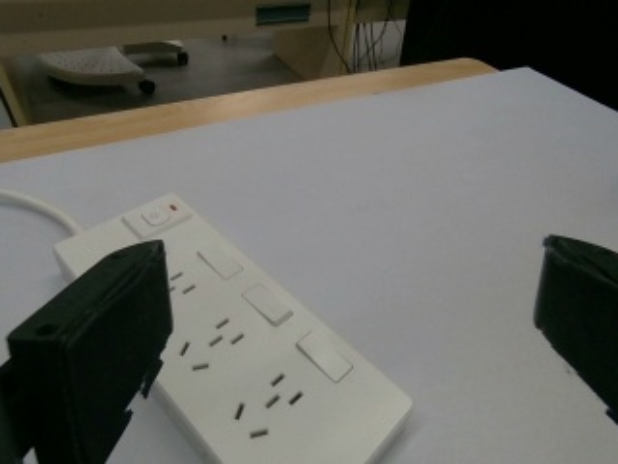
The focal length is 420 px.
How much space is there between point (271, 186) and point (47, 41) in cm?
118.6

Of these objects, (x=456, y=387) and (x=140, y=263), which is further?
(x=456, y=387)

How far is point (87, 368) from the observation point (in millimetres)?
63

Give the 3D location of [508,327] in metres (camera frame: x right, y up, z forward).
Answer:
(0.130, -0.062, 0.271)

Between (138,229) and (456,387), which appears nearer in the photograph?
(456,387)

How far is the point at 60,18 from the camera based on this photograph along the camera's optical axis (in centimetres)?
115.6

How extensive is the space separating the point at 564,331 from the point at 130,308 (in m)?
0.084

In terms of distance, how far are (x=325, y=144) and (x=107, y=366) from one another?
365mm

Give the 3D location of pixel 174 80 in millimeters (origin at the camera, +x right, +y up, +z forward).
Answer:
(-575, 650, 1791)

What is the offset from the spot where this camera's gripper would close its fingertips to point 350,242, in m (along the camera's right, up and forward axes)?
(0.022, 0.000, 0.203)

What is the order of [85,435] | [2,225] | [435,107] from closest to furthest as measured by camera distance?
[85,435] < [2,225] < [435,107]

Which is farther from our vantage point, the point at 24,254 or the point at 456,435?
the point at 24,254

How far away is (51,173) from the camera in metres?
0.342

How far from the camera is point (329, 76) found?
1.711 m

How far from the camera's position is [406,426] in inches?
8.61

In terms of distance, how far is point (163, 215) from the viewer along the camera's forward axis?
0.278 metres

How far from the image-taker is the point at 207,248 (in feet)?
0.859

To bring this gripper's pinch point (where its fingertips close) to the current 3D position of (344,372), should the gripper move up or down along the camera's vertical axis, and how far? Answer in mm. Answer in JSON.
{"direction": "down", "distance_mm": 63}

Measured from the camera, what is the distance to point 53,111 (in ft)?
5.040

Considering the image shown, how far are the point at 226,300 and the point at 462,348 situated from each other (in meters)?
0.146

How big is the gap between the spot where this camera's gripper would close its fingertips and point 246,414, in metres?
0.116

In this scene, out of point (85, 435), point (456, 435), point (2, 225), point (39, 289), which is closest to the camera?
point (85, 435)

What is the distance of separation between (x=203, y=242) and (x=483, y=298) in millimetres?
192

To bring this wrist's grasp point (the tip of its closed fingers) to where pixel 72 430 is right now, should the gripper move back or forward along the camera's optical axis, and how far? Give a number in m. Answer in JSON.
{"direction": "back", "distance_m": 0.052}

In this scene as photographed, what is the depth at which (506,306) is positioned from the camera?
0.934ft

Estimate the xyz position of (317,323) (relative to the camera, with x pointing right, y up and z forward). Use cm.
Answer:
(0.5, -5.1, 23.1)
